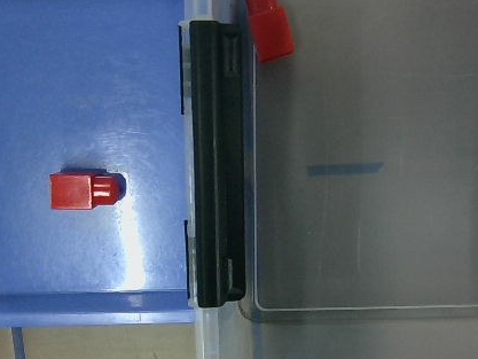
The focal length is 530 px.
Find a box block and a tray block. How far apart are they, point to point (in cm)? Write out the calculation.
Box block: at (271, 22), depth ≈ 45.0 cm
Tray block: at (81, 189), depth ≈ 47.8 cm
Gap across the image ≈ 22.0 cm
Depth gap = 47.8 - 45.0 = 2.8 cm
Total distance = √(gap across the image² + depth gap²) = √(22.0² + 2.8²) = 22.2 cm
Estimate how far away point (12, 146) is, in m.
0.497
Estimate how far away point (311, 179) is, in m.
0.509
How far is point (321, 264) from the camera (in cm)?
52.4
